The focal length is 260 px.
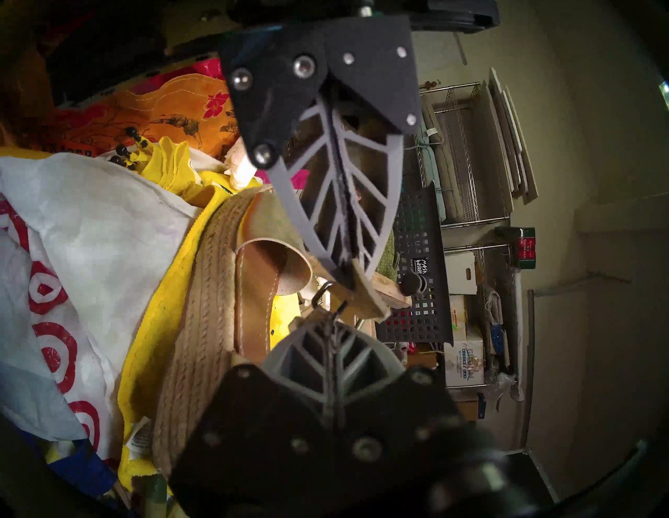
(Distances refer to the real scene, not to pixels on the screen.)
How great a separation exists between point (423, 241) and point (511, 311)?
5.962 feet

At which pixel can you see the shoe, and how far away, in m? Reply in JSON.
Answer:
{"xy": [214, 289], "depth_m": 0.177}

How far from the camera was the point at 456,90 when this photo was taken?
7.329 ft

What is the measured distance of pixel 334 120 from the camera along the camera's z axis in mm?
80

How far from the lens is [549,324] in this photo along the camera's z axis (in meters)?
2.112

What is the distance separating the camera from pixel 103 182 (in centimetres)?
12.8

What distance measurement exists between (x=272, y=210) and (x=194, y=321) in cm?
10.5

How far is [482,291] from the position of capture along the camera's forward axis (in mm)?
2033

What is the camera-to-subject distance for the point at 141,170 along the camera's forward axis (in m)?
0.190

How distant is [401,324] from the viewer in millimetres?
788

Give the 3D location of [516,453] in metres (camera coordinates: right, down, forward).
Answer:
(0.977, 1.061, 1.046)

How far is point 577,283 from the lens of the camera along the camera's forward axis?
2038 millimetres

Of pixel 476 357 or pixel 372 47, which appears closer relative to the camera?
pixel 372 47

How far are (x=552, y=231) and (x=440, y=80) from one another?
1.905 m

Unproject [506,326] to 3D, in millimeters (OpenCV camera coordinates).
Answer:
(1523, 644, 2029)

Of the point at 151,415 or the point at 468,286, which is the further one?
the point at 468,286

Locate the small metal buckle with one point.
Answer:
[322,292]

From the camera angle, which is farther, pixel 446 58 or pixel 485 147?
pixel 446 58

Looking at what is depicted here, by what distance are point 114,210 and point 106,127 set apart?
7.9 cm
